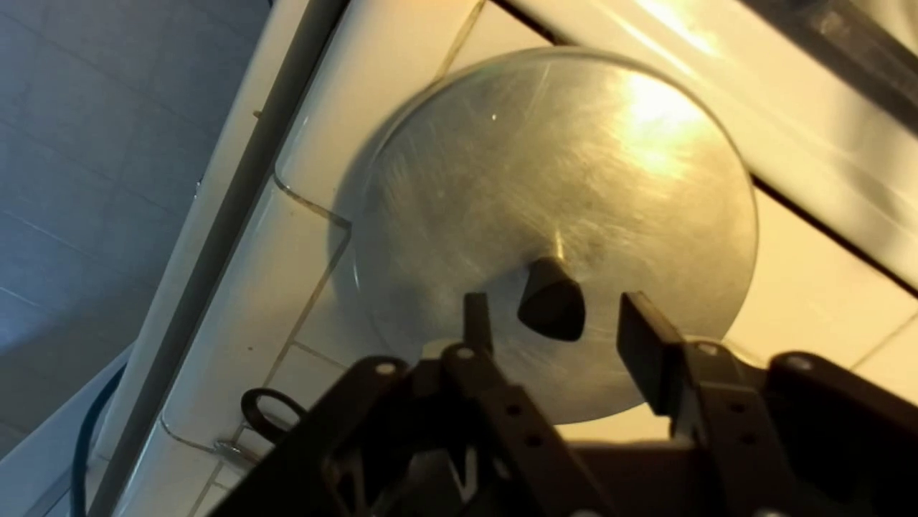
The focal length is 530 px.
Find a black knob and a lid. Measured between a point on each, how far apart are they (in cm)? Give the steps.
Black knob: pixel (551, 304), depth ≈ 17.0 cm
Lid: pixel (574, 179), depth ≈ 18.5 cm
Offset in the image plane ≈ 4.4 cm
Depth offset = 18.5 - 17.0 = 1.5 cm
Straight-line distance = √(offset in the image plane² + depth offset²) = √(4.4² + 1.5²) = 4.6 cm
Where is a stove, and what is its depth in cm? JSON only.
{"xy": [802, 161], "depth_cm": 20.7}
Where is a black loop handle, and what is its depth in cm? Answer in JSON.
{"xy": [251, 411], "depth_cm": 22.1}
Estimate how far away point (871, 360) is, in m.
0.239
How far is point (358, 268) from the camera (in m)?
0.217
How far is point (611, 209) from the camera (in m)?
0.188
